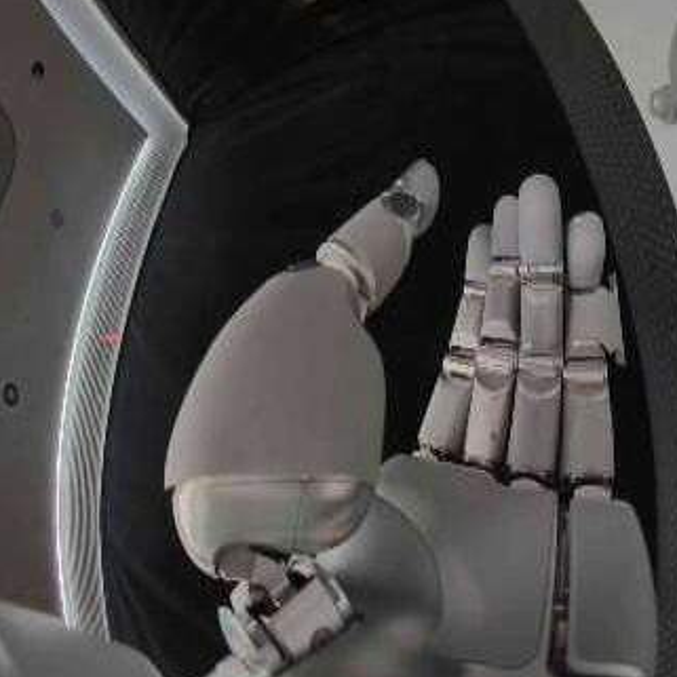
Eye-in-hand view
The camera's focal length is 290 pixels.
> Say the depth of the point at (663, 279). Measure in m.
Maybe 0.128 metres.
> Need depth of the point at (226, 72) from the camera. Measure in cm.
It's 127.8 centimetres away.
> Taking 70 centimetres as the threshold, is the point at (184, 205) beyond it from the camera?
Yes
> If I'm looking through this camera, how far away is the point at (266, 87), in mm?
Approximately 1232 millimetres.
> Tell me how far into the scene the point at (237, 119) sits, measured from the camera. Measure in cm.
Depth: 128.9 centimetres.
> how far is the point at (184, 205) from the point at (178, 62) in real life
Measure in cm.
approx 65.1 centimetres
